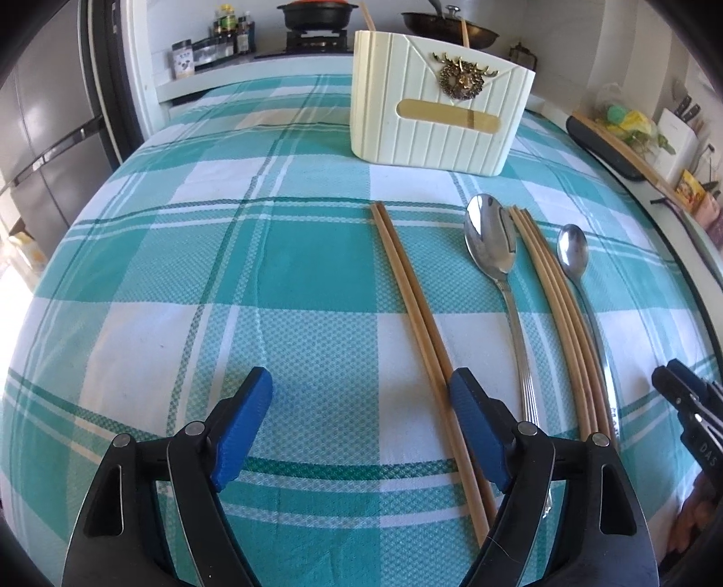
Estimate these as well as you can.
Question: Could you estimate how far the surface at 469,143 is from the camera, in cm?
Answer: I'd estimate 21.2 cm.

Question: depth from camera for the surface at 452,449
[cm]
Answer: Maybe 10.4 cm.

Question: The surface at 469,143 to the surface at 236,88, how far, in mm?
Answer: It comes to 542 mm.

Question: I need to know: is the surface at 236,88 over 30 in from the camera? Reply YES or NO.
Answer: NO

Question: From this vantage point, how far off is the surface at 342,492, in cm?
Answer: About 9.3 cm.

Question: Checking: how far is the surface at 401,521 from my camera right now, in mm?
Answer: Around 86 mm.

